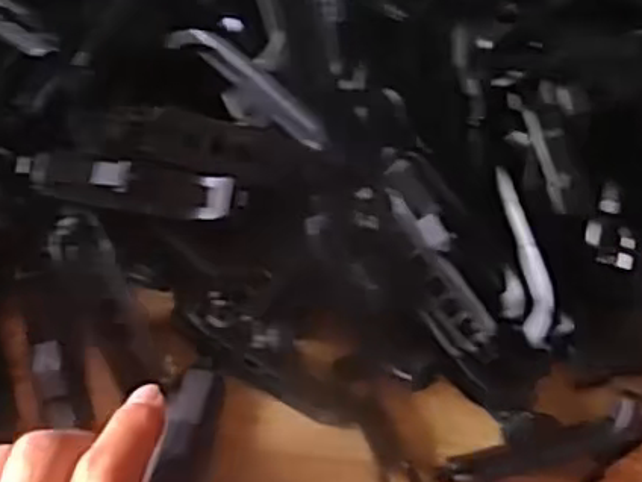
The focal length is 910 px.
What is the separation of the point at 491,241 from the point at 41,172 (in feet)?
0.515

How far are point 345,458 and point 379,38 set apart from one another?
14.4 centimetres

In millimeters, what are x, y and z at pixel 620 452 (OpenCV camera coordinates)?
(106, 75, 325)

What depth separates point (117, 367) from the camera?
316 millimetres

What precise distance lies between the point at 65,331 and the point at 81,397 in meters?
0.024

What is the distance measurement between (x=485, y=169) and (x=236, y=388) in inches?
4.64

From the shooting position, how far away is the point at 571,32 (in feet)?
0.929

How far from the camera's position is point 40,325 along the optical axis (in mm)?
325

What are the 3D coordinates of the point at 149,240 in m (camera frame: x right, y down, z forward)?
(-0.061, 0.000, 0.324)

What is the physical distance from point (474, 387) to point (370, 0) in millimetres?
136

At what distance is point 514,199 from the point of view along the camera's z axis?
317mm

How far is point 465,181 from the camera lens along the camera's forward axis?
0.319 meters

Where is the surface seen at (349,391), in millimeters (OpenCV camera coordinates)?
(10, 54, 326)

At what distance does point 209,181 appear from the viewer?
1.034ft

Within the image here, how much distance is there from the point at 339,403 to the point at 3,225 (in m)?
0.132

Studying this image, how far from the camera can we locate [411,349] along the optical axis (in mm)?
330

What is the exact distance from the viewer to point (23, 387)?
32.3 centimetres

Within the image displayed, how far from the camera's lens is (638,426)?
0.326m
